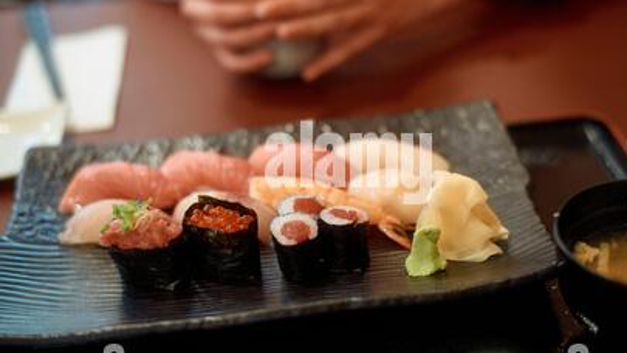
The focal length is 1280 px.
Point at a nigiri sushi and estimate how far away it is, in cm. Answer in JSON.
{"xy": [327, 200], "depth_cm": 69.1}
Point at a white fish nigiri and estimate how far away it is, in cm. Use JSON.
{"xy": [389, 157], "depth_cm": 72.1}
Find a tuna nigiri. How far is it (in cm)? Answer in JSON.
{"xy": [116, 186], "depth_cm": 71.8}
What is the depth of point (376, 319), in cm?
62.7
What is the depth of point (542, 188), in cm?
71.4
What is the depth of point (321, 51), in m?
0.836
